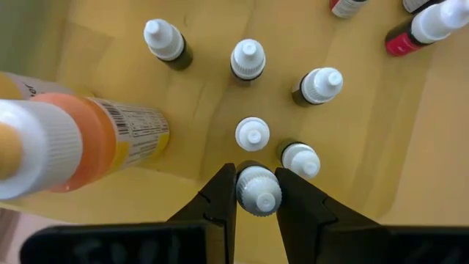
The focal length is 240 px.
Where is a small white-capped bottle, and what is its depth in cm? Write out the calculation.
Pixel: (318, 87)
Endpoints: (308, 73), (326, 101)
Size in the image = sqrt((326 - 308)^2 + (101 - 73)^2) = 33 px
Real size ≈ 1.7 cm
Distance from the camera = focal length * real size / size in the image = 240 * 1.7 / 33 = 12.4 cm
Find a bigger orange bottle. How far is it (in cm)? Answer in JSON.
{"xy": [124, 129], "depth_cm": 9.5}
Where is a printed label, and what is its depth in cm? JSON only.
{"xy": [399, 46], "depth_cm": 14.0}
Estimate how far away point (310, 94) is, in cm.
12.0
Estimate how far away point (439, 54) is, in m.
0.15
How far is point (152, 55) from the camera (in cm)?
15.5
